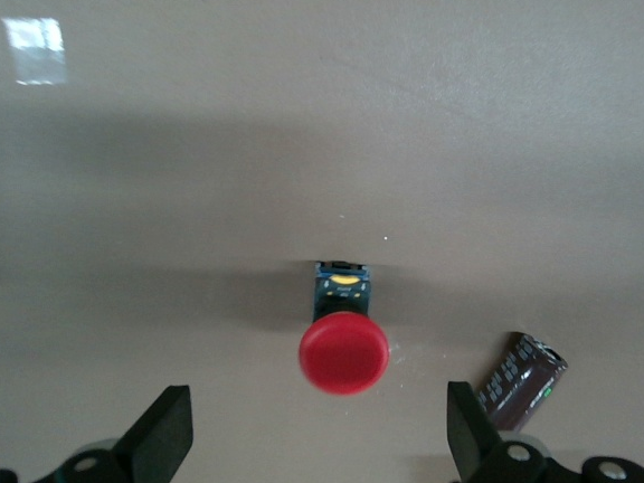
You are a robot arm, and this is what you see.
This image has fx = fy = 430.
How far must you still advance to be level with the dark brown cylindrical capacitor? A rough figure will do.

9 centimetres

Sideways move to line up with the dark brown cylindrical capacitor, please. A rough figure will do.

Right: 11 centimetres

